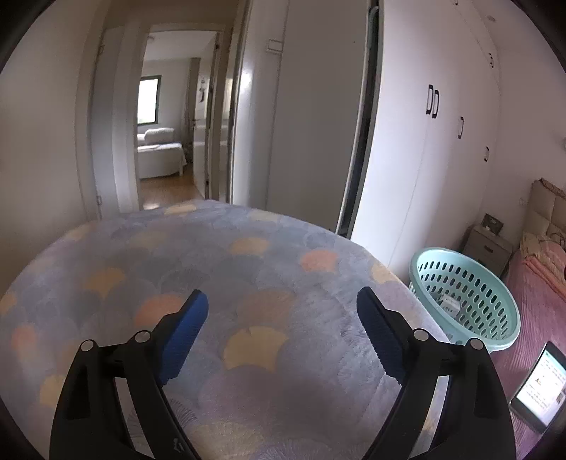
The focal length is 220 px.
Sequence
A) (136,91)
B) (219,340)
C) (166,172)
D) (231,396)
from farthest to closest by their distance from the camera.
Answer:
(166,172) > (136,91) > (219,340) > (231,396)

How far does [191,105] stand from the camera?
3725 millimetres

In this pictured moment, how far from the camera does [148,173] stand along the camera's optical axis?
298.1 cm

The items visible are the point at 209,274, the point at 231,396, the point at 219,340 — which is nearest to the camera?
the point at 231,396

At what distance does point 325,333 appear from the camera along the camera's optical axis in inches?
7.18

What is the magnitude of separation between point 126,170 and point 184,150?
2144 millimetres

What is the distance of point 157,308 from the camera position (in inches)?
6.91

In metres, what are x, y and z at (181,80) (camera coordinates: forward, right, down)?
(3.525, -2.248, -3.385)

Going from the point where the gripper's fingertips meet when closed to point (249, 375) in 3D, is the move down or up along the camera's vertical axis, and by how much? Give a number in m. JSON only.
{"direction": "down", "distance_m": 0.072}

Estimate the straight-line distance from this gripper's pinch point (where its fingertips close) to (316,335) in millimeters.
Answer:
80

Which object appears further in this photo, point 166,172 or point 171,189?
point 166,172

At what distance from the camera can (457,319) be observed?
1.206 feet

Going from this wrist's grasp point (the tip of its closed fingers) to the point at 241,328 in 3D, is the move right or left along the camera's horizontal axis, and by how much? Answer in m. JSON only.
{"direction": "left", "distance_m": 0.038}

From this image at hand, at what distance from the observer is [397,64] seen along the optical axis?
0.417 metres

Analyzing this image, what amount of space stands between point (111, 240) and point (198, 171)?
2701 millimetres

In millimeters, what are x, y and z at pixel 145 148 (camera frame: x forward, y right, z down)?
(2994, -2388, -1485)

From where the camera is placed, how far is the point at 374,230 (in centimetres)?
70.0

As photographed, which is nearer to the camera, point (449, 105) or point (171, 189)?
point (449, 105)

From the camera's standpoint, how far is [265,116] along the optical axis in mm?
927

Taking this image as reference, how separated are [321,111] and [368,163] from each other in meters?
0.268

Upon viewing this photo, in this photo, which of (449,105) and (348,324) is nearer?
(348,324)

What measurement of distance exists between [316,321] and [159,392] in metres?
0.169

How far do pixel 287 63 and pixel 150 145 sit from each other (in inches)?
151.70

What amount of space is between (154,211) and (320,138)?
1.843 ft

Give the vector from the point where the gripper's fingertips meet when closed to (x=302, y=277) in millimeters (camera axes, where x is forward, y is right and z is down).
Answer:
(119, 23, 15)

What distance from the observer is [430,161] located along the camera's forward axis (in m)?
0.721

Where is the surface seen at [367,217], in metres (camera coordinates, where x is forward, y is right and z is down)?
(0.642, 0.260, -0.052)
